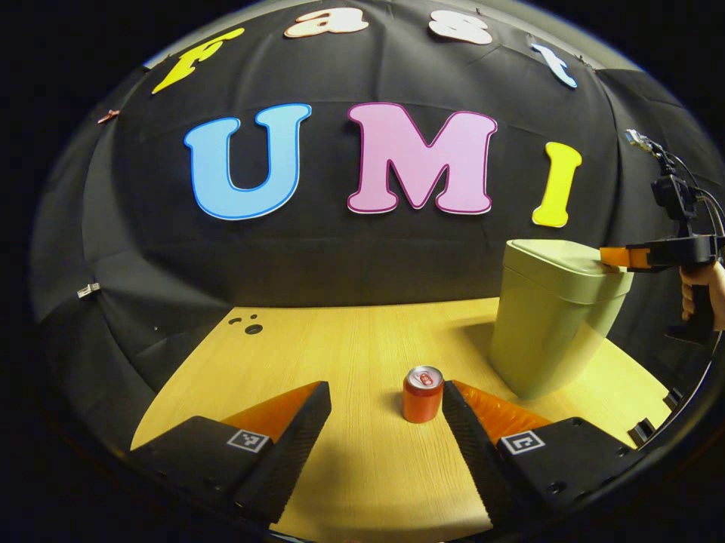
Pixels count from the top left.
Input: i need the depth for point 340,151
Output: 491 millimeters
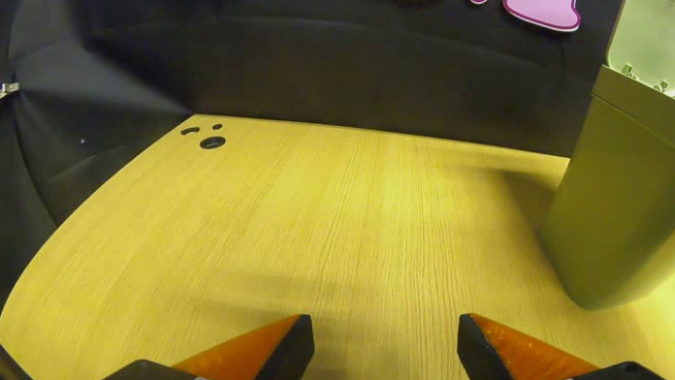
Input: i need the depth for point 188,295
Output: 302 millimeters
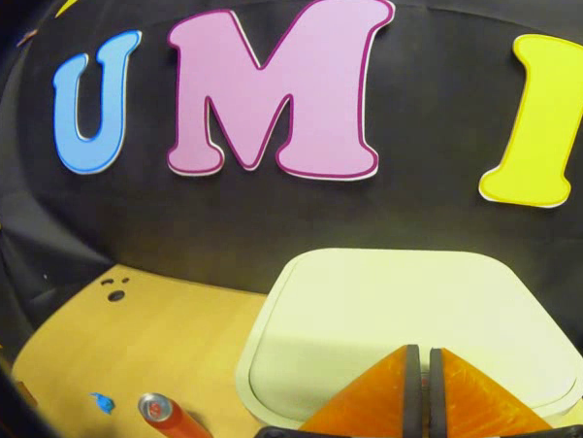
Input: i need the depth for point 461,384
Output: 93 millimeters
